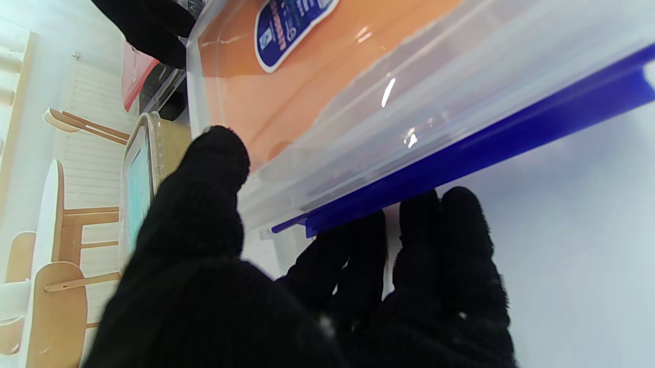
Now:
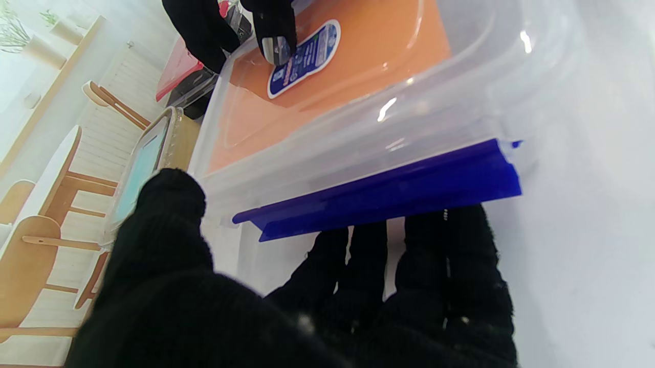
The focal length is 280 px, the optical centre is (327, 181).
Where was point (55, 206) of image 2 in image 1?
[65, 249]
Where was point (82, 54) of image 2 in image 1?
[28, 82]
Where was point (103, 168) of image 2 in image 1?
[98, 197]
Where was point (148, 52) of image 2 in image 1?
[98, 58]
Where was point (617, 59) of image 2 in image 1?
out of view
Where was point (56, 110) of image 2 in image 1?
[26, 150]
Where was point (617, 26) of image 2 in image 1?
out of view
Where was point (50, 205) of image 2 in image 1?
[60, 249]
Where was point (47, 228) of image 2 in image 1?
[67, 271]
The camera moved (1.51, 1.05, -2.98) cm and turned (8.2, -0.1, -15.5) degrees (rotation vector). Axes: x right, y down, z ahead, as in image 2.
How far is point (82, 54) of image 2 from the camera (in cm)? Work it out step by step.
In image 1: (28, 82)
Lens distortion: too large to triangulate
Depth ≈ 51.6 cm
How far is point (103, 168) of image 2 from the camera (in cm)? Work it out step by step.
In image 1: (98, 197)
Lens distortion: small
Corrected for the turn = (98, 197) rotated by (-8.2, 0.1, 15.5) degrees = (97, 175)
Parallax in y = 175 - 168 = 7 px, too small to triangulate
Depth ≈ 50.0 cm
